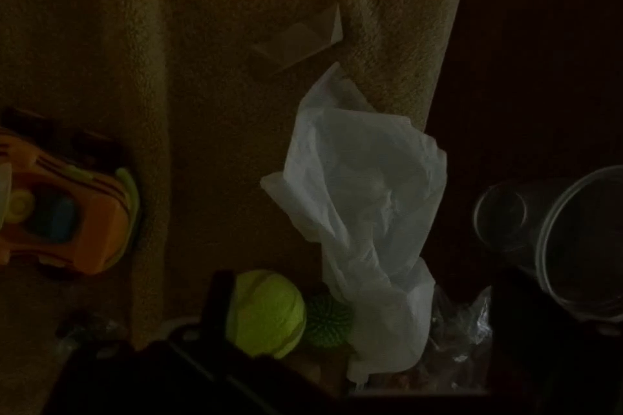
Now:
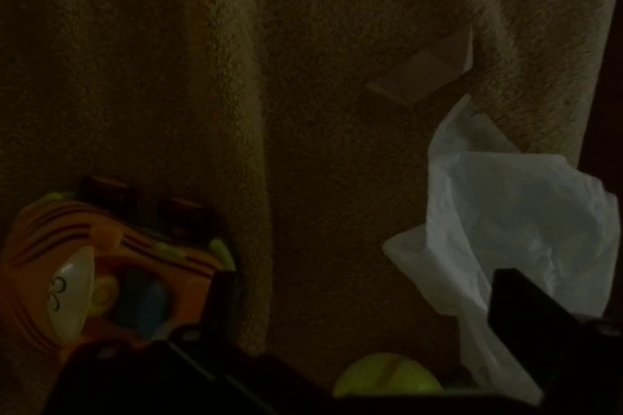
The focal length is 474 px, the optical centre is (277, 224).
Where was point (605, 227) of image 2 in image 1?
[432, 175]
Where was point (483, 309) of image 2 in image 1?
[332, 234]
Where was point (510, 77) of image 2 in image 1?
[373, 50]
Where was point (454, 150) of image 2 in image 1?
[321, 106]
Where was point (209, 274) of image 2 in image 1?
[112, 194]
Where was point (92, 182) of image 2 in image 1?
[14, 112]
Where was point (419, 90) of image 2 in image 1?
[295, 54]
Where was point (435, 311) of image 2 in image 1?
[305, 239]
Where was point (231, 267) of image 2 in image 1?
[134, 192]
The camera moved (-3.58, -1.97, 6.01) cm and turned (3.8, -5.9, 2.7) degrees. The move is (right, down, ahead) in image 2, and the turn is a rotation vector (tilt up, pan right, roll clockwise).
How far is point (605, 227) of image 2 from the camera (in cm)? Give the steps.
Match in image 1: (432, 175)
Lens distortion: small
Without the rotation = (432, 175) rotated by (-3.8, 5.9, -2.7) degrees = (485, 197)
Disparity in x = 485 - 605 = -120 px
Pixels from centre = 485 - 277 = 208 px
Depth = (focal length * move right - pixels from centre * move ahead) / disparity = (474 * (-3.58) - 208 * 6.01) / (-120) = (-1696.92 - 1250.08) / (-120) = -2947 / (-120) = 24.6 cm
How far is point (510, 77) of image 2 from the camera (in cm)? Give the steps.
Match in image 1: (373, 50)
Lens distortion: small
Without the rotation = (373, 50) rotated by (-3.8, 5.9, -2.7) degrees = (415, 76)
Disparity in x = 415 - 510 = -95 px
Pixels from centre = 415 - 277 = 138 px
Depth = (focal length * move right - pixels from centre * move ahead) / disparity = (474 * (-3.58) - 138 * 6.01) / (-95) = (-1696.92 - 829.38) / (-95) = -2526.3 / (-95) = 26.6 cm
